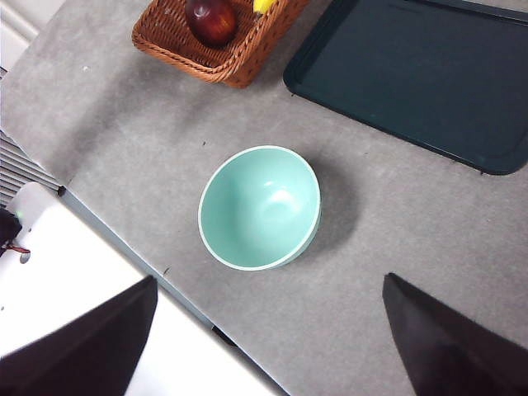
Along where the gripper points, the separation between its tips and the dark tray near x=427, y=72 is 0.293 m.
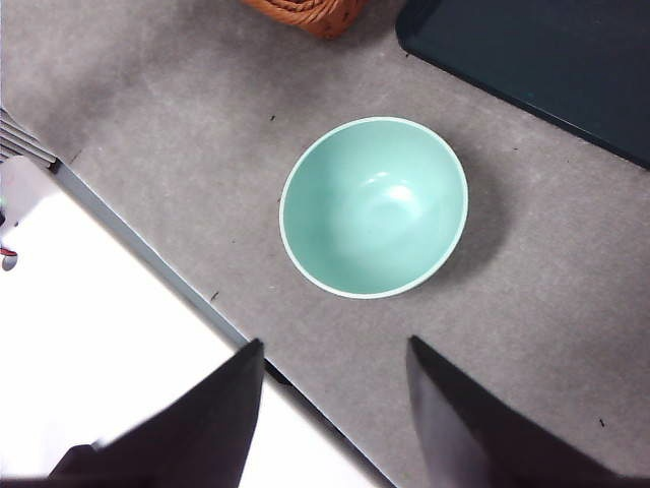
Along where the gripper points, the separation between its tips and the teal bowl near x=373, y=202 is 0.224 m.
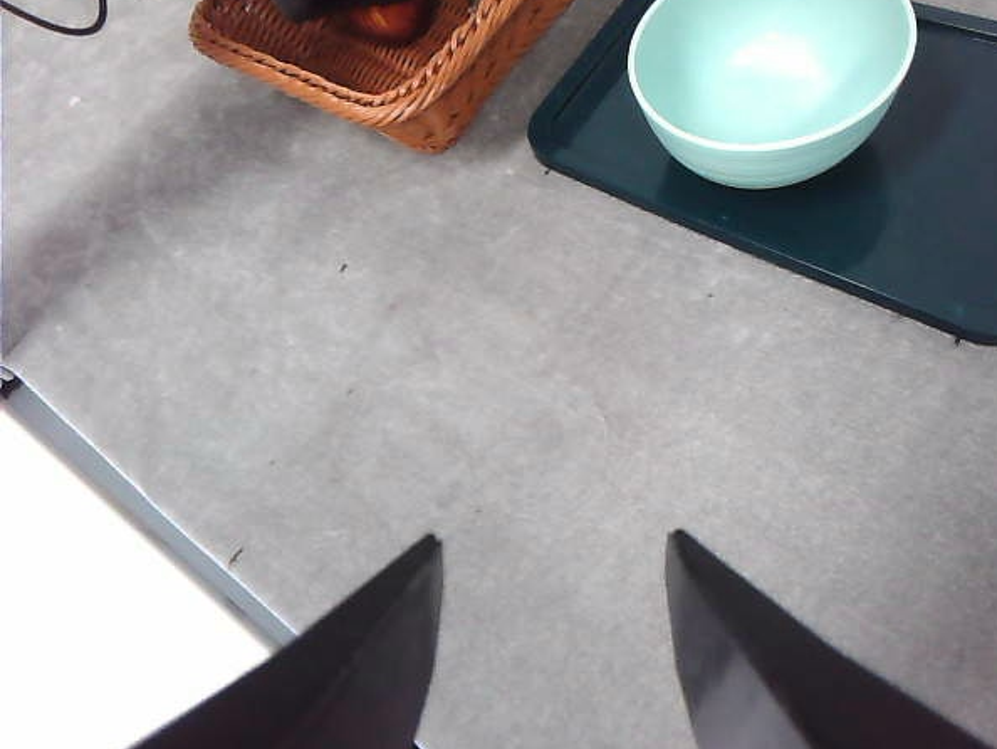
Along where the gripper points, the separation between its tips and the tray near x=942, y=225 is 0.228 m.
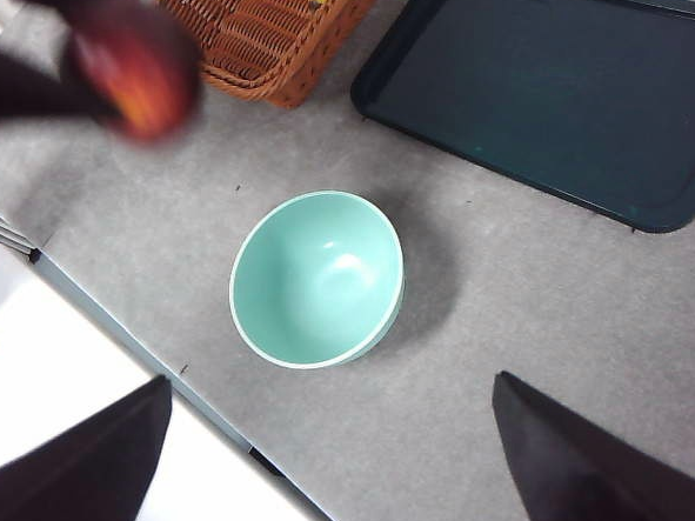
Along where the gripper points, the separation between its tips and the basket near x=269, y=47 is 0.427 m.
